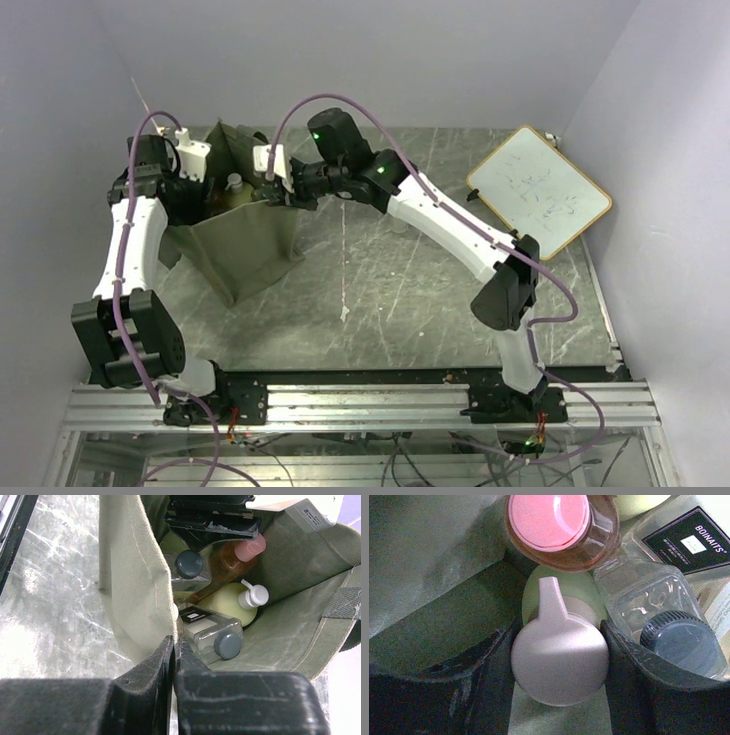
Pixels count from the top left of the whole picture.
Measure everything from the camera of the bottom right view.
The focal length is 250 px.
The distance from the gripper fingertips to the flat pink lid at 549,512 is what?

~76 mm

Robot self-check: advance 85 mm in gripper direction; still short of the black label at 694,540? Return a boolean.

false

Do I correct left or right to get aligned with the ribbed dark cap at 681,641?

right

Could you tell me how far to the left or right the cream bottle at 559,669 is from the fingers?

left: 3 mm

From the jaws, how far left or right is the black label at 694,540?

right: 94 mm

